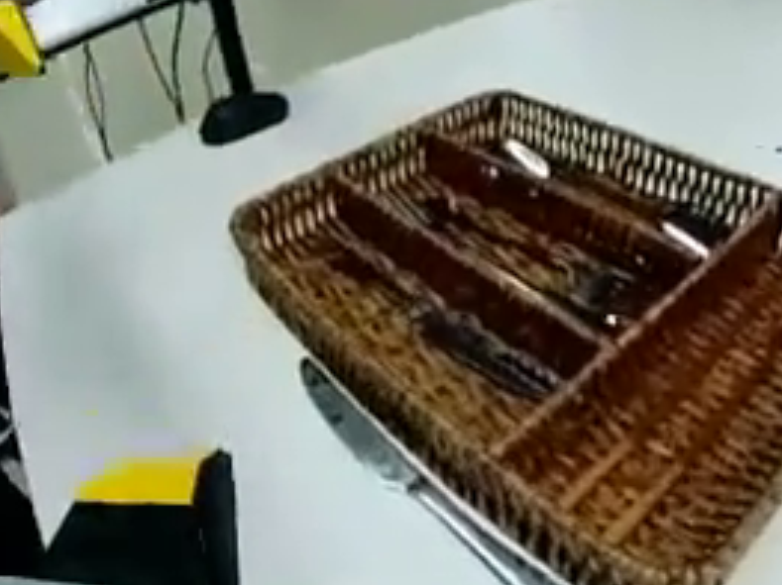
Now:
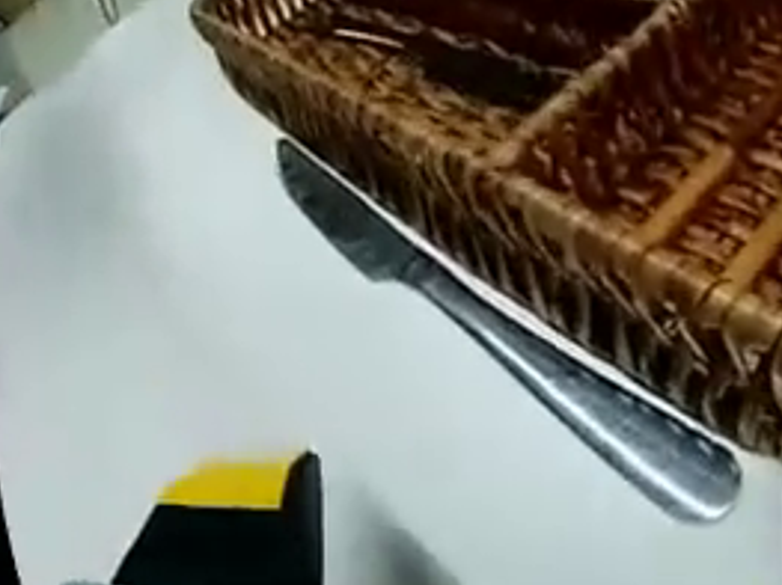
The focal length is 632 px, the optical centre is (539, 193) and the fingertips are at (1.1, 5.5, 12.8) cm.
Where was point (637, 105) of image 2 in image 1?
[577, 410]
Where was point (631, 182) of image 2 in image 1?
[566, 452]
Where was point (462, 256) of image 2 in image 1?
[453, 487]
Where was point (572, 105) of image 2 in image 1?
[536, 423]
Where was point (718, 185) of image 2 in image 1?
[622, 460]
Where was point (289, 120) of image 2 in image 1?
[316, 349]
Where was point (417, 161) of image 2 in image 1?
[433, 433]
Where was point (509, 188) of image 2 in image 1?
[494, 468]
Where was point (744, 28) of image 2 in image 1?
[657, 345]
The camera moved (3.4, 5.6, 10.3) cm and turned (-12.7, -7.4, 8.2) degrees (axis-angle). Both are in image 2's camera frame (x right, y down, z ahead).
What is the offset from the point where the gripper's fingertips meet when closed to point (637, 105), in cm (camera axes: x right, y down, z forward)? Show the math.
Match in image 1: (577, 410)
Lens distortion: too large to triangulate
Depth ≈ 17.4 cm
Right of the camera = (x - centre x) × depth / focal length = (637 - 539) × 17.4 / 632 = 2.7 cm
Down from the camera = (y - centre y) × depth / focal length = (105 - 193) × 17.4 / 632 = -2.4 cm
From the fingertips = (right, down, depth) - fingertips = (2.7, -2.4, 17.4) - (1.1, 5.5, 12.8) = (1.6, -7.9, 4.6) cm
Would closing now pinch that exact spot? no
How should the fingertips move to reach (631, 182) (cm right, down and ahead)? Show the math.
Match in image 1: (566, 452)
Lens distortion: too large to triangulate
Depth ≈ 18.5 cm
Right of the camera = (x - centre x) × depth / focal length = (631 - 539) × 18.5 / 632 = 2.7 cm
Down from the camera = (y - centre y) × depth / focal length = (182 - 193) × 18.5 / 632 = -0.3 cm
From the fingertips = (right, down, depth) - fingertips = (2.7, -0.3, 18.5) - (1.1, 5.5, 12.8) = (1.6, -5.8, 5.7) cm
Would closing now pinch that exact spot? no
